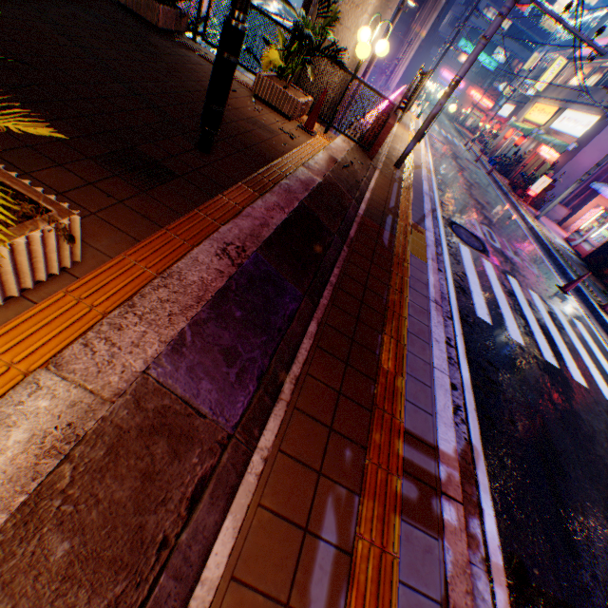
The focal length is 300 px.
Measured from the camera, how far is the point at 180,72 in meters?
5.49

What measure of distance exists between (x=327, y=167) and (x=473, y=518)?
5.37 metres

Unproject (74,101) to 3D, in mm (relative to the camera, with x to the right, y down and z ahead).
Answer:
(-2526, -2234, 3348)

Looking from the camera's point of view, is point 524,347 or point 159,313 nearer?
point 159,313

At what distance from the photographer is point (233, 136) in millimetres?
4711

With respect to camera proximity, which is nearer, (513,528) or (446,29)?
(513,528)

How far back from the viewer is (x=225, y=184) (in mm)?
3664

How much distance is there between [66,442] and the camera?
4.59 feet

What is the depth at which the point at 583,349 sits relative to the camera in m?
6.98

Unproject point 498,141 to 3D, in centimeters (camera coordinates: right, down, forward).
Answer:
(1930, -1619, 3020)

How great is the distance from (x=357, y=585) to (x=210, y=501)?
1.00 meters

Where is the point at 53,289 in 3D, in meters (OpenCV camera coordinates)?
(-1.56, -0.09, 1.90)

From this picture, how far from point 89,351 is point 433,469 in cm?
269

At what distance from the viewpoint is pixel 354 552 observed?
1874mm

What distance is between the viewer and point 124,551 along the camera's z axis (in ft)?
4.43

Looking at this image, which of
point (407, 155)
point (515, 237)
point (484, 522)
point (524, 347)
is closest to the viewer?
point (484, 522)

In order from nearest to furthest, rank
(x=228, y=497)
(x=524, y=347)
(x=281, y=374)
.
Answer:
(x=228, y=497), (x=281, y=374), (x=524, y=347)

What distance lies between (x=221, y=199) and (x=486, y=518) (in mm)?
4092

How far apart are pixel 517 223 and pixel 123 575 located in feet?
57.4

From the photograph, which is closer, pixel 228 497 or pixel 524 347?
pixel 228 497

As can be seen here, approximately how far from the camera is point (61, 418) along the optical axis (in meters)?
1.45

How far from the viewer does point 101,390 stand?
1.60m

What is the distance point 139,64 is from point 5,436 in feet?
19.1
